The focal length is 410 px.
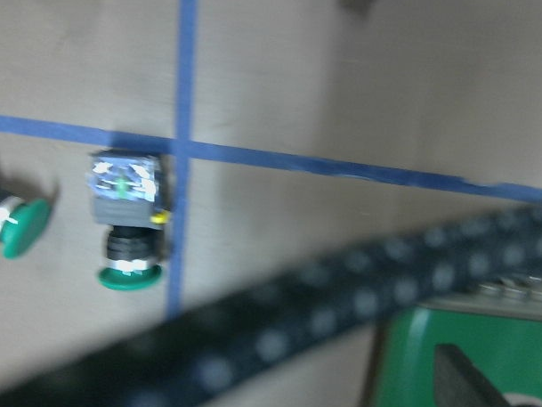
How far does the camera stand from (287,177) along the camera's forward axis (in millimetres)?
256

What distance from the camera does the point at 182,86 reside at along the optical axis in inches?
9.48

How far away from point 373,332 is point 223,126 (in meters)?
0.171

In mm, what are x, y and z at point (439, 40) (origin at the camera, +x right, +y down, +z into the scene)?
(96, -93, 237)

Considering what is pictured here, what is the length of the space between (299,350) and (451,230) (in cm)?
13.0

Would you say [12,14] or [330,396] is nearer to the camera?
[12,14]

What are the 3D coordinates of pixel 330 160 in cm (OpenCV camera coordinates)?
(3.7, -2.6, 25.4)

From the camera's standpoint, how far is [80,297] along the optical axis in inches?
10.87

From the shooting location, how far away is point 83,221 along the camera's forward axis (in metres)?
0.263

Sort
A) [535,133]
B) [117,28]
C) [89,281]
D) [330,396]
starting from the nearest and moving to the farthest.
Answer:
[117,28]
[535,133]
[89,281]
[330,396]

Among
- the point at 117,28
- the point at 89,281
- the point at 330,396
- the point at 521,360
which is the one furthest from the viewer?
the point at 330,396

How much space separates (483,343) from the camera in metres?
0.207

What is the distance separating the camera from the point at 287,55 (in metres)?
0.237

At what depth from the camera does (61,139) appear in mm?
248

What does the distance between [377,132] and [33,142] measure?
0.207 metres

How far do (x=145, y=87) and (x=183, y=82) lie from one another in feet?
0.074

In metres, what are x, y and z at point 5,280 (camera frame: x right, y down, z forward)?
(-0.175, 0.051, 0.271)

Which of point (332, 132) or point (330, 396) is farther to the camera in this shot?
point (330, 396)

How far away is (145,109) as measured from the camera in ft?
0.802

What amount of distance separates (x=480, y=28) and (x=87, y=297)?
0.967ft

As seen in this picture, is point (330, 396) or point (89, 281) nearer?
point (89, 281)

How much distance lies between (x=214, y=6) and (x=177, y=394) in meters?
0.196

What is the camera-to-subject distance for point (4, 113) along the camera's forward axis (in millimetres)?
243
